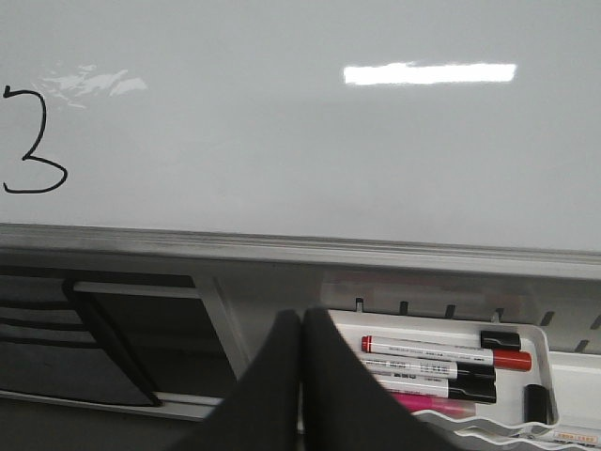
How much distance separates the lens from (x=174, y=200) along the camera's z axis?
32.8 centimetres

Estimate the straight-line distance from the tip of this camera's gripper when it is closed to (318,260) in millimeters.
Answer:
197

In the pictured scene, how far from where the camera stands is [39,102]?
32.8 centimetres

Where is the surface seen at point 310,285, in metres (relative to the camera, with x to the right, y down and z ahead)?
(0.005, 0.062, 0.410)

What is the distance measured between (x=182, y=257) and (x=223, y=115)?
108 mm

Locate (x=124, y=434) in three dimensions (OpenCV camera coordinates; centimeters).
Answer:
(-40.4, 49.2, 104.2)

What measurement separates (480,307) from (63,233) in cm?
34.3

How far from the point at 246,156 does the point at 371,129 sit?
0.085 meters

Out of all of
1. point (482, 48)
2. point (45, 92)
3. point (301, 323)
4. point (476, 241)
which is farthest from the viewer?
point (45, 92)

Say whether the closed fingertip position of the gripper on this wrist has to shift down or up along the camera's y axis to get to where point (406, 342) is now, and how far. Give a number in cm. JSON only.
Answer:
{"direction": "down", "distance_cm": 8.3}

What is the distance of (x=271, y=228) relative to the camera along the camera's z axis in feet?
1.049

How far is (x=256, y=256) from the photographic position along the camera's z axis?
0.323 meters

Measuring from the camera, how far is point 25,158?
1.120 feet

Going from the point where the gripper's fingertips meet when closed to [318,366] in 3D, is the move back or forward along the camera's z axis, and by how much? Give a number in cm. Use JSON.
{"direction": "back", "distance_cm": 3.2}

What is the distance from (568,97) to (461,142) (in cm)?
6.2

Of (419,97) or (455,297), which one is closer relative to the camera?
(419,97)

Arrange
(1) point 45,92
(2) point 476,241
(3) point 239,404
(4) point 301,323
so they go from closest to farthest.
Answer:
(3) point 239,404
(4) point 301,323
(2) point 476,241
(1) point 45,92

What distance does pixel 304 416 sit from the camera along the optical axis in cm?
9.7

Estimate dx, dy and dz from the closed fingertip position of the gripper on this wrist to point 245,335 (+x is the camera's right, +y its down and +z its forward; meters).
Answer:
(-0.063, 0.096, 0.371)

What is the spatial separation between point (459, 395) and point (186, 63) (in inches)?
13.08

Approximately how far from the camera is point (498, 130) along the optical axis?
276mm

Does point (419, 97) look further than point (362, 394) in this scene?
Yes

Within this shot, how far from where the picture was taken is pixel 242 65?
294 mm

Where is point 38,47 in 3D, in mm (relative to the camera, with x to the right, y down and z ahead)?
(-182, -115, 318)

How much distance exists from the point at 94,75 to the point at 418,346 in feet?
1.109

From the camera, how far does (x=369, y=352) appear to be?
418mm
